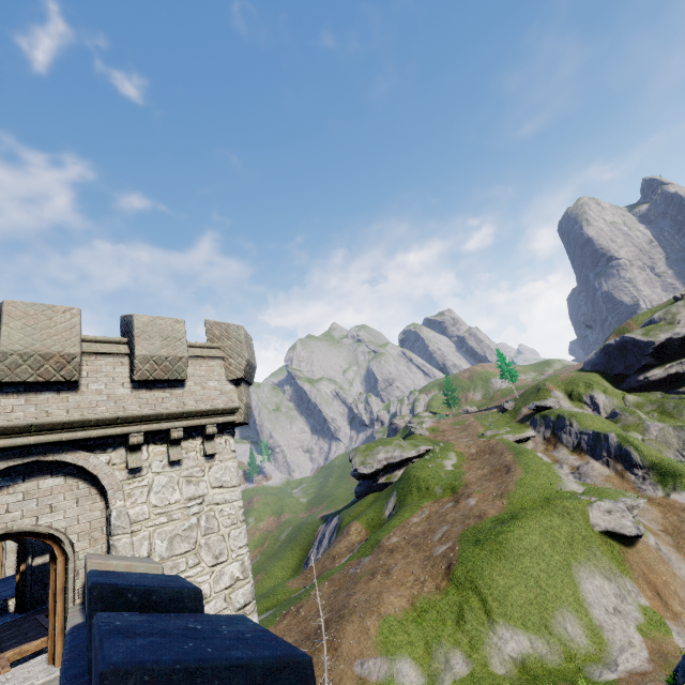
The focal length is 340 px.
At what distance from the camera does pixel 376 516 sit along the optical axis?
43844 millimetres

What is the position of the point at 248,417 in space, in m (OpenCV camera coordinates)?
(-3.16, 2.55, 11.55)

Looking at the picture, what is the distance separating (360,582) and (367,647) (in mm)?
6522

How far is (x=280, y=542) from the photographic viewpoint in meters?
69.1

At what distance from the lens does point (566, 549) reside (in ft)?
80.2

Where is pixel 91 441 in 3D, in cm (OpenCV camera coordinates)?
(-615, 243, 839)

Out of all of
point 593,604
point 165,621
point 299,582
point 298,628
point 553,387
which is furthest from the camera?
point 553,387

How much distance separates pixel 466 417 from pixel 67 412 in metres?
68.6

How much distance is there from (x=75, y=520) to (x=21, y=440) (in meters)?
2.23

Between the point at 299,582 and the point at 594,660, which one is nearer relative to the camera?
the point at 594,660

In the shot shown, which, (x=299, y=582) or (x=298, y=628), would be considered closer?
(x=298, y=628)

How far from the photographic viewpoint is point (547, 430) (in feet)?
161

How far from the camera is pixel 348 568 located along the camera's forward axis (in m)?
31.9

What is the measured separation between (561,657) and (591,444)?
2774 cm

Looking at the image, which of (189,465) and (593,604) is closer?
(189,465)

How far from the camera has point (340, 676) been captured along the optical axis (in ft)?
66.8

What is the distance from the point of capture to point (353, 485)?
79375mm

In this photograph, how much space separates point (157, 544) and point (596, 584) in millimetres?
28308

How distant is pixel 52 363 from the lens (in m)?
7.69

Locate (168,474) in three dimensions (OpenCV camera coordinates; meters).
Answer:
(-4.72, 3.59, 9.30)

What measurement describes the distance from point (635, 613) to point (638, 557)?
13.0ft

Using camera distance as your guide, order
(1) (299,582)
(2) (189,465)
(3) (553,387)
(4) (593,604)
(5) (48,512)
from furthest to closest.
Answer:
(3) (553,387) → (1) (299,582) → (4) (593,604) → (2) (189,465) → (5) (48,512)

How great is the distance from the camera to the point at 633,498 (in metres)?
27.0
